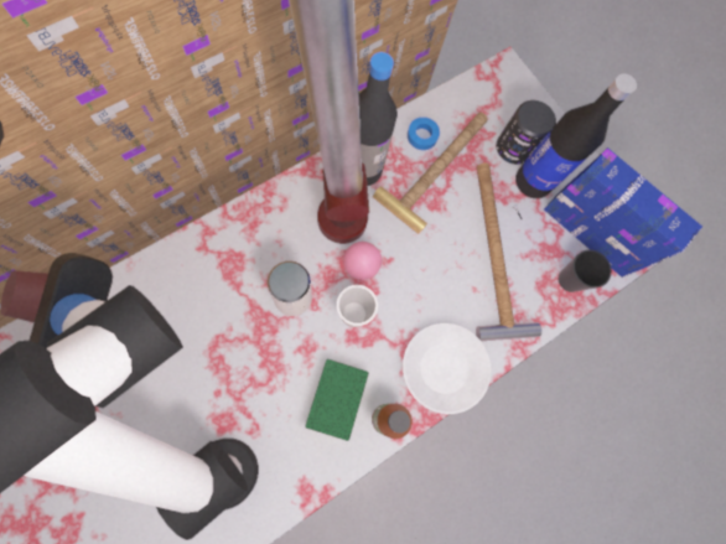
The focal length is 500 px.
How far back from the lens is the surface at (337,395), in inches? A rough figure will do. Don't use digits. thirty-one inches
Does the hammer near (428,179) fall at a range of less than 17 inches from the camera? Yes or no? no
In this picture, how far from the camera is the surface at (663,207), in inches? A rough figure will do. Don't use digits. thirty-one inches
